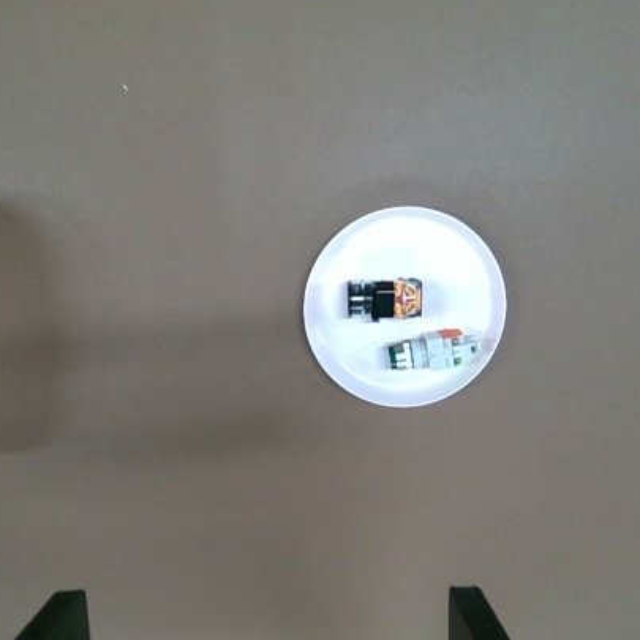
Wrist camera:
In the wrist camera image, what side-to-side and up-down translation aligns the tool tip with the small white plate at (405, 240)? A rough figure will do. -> Right 10 centimeters, up 14 centimeters
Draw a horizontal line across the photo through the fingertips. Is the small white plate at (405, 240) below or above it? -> Above
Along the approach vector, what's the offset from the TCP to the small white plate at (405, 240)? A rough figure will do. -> About 41 centimeters
